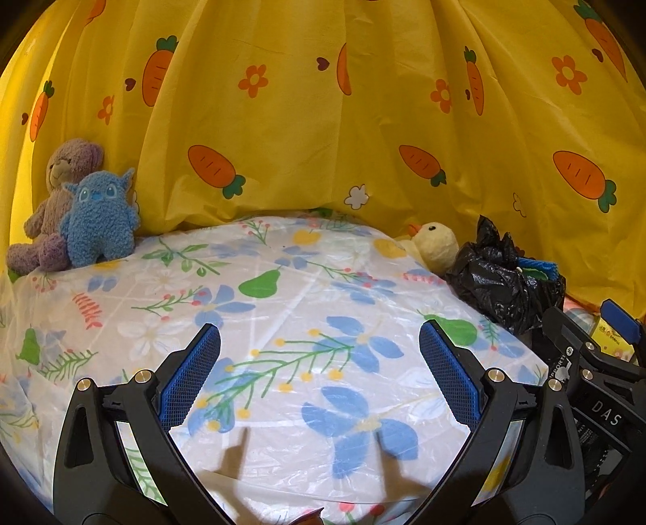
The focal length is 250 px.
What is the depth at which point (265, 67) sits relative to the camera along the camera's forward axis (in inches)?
16.10

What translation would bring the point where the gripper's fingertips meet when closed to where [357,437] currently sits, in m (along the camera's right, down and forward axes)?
(0.032, 0.114, 0.031)

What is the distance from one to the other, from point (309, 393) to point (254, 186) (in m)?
0.472

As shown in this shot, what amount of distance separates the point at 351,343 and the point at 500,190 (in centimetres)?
56.3

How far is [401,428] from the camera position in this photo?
168 millimetres

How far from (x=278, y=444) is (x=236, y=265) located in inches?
12.58

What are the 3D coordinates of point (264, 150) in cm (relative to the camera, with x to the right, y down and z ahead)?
(-12.1, -23.6, 49.5)

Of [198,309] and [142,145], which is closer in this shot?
[198,309]

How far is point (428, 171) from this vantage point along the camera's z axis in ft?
2.055

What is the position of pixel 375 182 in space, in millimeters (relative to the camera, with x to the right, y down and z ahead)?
(144, -193, 602)

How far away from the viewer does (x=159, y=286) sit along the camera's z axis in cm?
33.2

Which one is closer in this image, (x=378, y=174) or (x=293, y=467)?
(x=293, y=467)

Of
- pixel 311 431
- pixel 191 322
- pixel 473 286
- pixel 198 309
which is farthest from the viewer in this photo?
pixel 473 286

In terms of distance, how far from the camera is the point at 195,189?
49.7 centimetres

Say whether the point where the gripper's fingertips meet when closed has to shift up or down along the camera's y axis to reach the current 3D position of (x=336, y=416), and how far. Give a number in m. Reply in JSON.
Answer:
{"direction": "down", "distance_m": 0.103}

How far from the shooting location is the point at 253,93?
447mm

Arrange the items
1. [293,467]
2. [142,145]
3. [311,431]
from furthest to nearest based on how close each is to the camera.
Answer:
[142,145] > [311,431] > [293,467]

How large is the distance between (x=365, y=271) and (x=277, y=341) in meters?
0.230

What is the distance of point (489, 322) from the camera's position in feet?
1.008

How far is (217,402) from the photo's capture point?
17.9 centimetres

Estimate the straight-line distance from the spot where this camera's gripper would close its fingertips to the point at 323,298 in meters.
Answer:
0.224

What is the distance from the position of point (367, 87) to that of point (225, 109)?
36.0 cm

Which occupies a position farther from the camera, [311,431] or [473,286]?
[473,286]

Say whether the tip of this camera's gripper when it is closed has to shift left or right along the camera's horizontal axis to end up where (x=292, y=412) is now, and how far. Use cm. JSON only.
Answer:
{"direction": "left", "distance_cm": 2.4}

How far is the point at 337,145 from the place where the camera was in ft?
1.590

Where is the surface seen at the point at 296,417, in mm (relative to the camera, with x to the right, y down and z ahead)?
(-20, 137, 178)

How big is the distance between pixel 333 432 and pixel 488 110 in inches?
25.60
